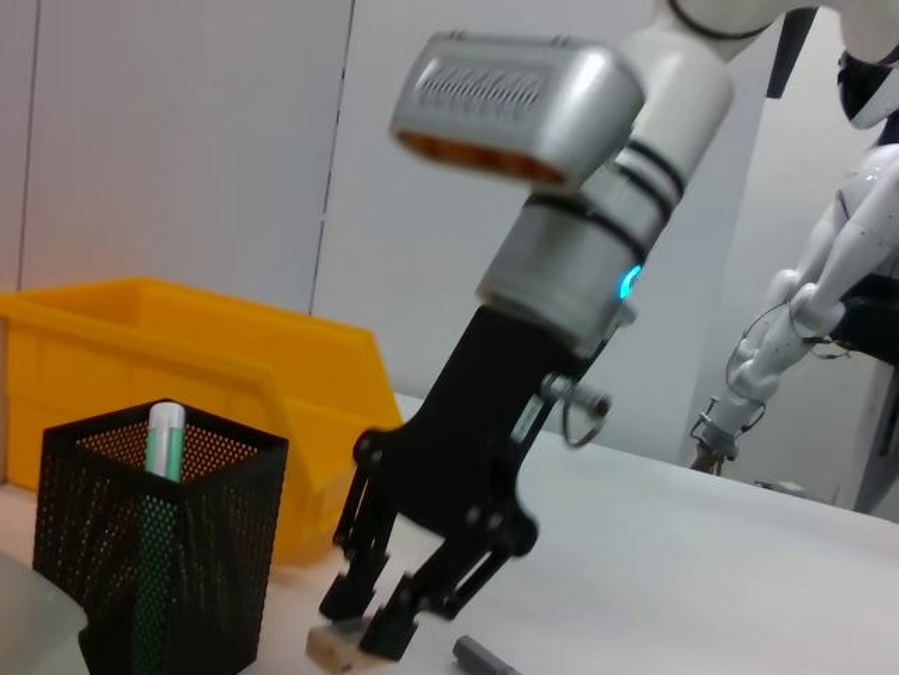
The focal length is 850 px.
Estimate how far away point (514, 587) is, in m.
0.51
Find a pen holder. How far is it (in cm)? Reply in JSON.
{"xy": [163, 558], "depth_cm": 32.5}
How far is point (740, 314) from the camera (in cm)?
250.3
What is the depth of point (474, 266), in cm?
85.9
